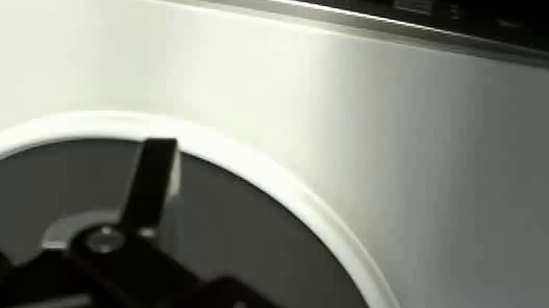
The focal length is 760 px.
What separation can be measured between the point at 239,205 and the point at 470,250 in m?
0.167

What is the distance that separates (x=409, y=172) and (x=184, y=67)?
0.585 feet

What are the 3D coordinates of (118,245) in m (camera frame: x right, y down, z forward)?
(-0.023, 0.014, 0.115)

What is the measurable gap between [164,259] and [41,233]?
0.512 metres

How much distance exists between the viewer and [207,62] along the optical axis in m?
0.551

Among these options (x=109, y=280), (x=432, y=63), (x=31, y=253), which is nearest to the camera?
(x=109, y=280)

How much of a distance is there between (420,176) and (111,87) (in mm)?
236

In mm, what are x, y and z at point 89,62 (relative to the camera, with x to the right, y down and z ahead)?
(-140, -69, 567)

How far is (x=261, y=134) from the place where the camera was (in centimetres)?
55.9

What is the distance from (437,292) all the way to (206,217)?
175 mm

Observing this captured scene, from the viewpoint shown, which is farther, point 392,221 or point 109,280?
point 392,221

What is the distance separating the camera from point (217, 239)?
22.50 inches

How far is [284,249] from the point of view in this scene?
0.562 metres

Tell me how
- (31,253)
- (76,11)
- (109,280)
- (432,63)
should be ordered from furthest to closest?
(31,253) → (76,11) → (432,63) → (109,280)

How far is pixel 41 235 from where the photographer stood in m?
0.596

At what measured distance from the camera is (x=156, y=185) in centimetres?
13.4

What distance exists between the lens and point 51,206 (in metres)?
0.587

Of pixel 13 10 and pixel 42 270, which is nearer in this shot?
pixel 42 270

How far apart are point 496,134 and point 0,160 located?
1.200 ft

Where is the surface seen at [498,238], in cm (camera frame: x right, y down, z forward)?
(15.6, 5.8, 54.9)

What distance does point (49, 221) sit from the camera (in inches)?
23.28

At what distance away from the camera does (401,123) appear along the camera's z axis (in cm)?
53.8

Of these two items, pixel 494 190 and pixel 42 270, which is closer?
pixel 42 270
